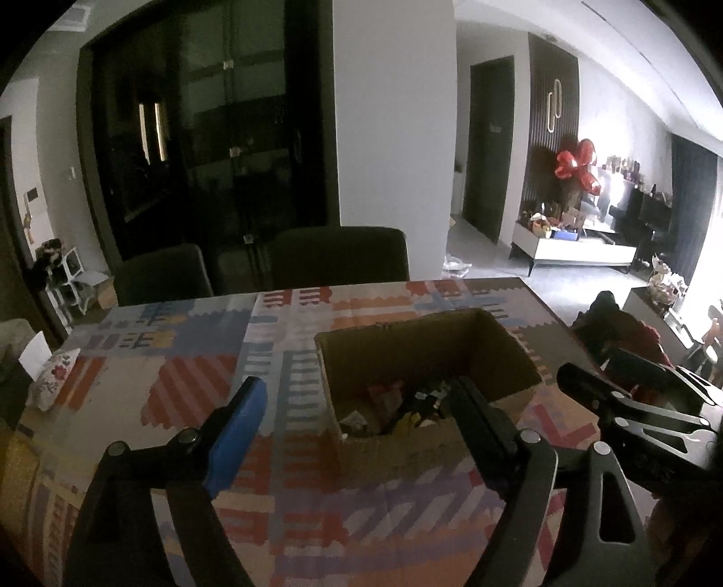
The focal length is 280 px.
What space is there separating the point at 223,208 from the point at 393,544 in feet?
5.244

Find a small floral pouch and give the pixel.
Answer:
[54,375]

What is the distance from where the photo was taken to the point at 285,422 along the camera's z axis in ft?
1.279

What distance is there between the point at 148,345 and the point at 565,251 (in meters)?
2.926

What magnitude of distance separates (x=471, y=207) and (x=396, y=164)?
243.3 cm

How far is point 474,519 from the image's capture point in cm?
25.4

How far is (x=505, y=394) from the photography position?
1.062 ft

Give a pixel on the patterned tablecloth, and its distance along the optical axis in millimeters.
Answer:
[181, 389], 431 millimeters

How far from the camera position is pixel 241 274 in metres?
1.617

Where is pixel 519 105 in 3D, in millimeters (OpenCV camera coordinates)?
(1478, -1847, 1708)

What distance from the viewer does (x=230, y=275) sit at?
161.1 cm

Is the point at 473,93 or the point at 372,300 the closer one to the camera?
the point at 372,300

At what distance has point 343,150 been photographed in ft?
3.788

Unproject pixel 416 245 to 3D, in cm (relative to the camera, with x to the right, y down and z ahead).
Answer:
(32.6, -34.5, 151.1)

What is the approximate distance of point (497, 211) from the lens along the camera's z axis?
2.656 meters

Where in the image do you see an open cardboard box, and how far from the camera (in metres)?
(511, 348), 0.310 metres

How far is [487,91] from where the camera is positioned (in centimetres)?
220.9

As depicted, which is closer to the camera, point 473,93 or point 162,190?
point 162,190

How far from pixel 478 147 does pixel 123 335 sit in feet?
11.985

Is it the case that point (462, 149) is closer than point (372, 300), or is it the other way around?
point (372, 300)

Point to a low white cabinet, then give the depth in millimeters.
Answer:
(574,253), 2053 millimeters
